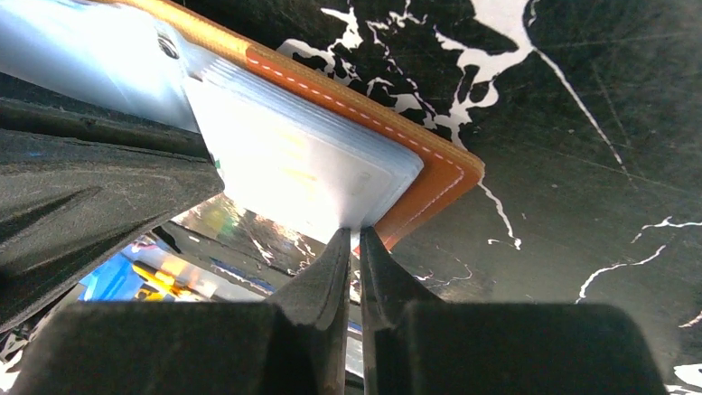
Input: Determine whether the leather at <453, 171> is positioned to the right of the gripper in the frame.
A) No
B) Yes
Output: B
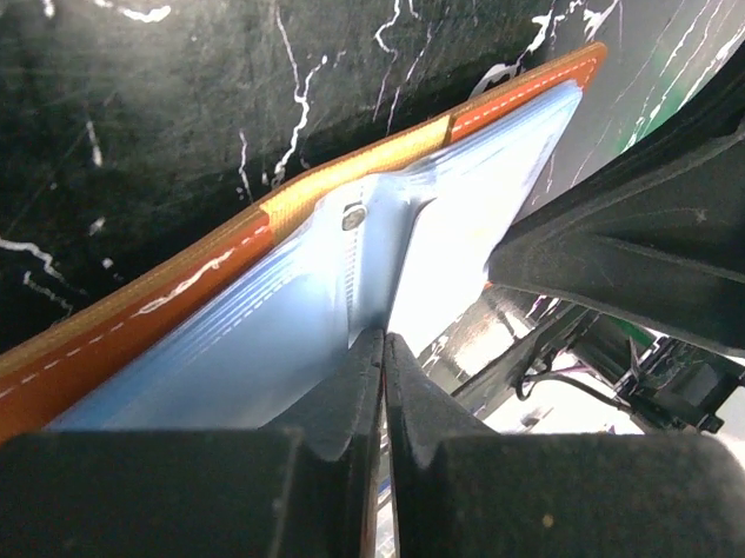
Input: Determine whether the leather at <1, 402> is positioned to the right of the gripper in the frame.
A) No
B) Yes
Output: A
